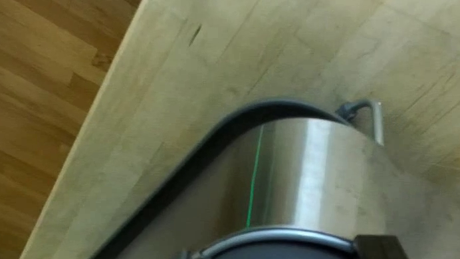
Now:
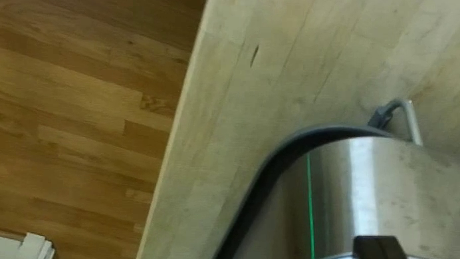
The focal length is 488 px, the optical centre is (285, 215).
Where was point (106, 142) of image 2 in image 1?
[49, 90]
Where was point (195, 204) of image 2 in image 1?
[112, 169]
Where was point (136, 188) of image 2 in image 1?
[71, 145]
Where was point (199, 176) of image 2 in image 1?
[120, 142]
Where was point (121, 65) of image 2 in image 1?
[80, 15]
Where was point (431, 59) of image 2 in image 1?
[364, 81]
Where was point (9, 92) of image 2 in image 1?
out of view
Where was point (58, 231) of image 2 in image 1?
out of view
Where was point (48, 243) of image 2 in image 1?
out of view
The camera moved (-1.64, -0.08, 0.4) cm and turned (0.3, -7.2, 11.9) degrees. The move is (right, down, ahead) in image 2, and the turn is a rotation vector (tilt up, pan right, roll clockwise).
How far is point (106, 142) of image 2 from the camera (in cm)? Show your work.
In image 1: (49, 90)
Lens distortion: small
Without the rotation = (49, 90) rotated by (-0.3, 7.2, -11.9) degrees = (102, 142)
Parallax in x = 102 - 106 = -4 px, too small to triangulate
Estimated depth ≈ 149.7 cm
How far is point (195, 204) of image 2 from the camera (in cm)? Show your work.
In image 1: (112, 169)
Lens distortion: small
Without the rotation = (112, 169) rotated by (-0.3, 7.2, -11.9) degrees = (173, 202)
Parallax in x = 173 - 195 = -22 px
Pixels from centre = 173 - 285 = -112 px
Depth = (focal length · move right - pixels from centre · move ahead) / parallax = (488 · (-1.64) - (-112) · 0.4) / (-22) = (-800.32 - (-44.8)) / (-22) = -755.52 / (-22) = 34.3 cm
